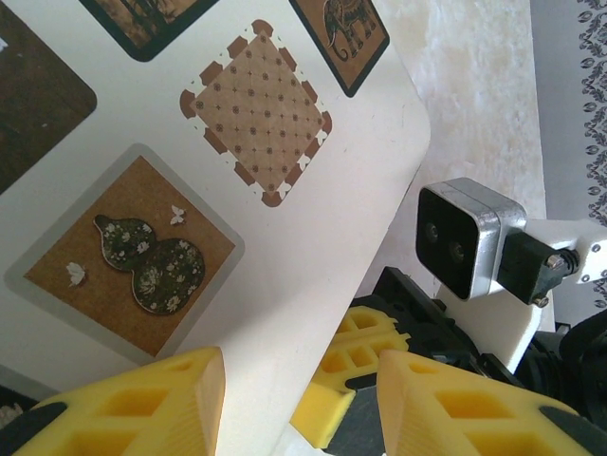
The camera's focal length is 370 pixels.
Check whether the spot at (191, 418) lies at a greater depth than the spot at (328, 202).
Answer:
No
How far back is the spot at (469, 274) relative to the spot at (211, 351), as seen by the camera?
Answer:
6.1 cm
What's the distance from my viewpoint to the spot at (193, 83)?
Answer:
9.0 cm
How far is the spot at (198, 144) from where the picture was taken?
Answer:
9.1 cm
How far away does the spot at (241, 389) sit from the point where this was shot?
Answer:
10.1 cm
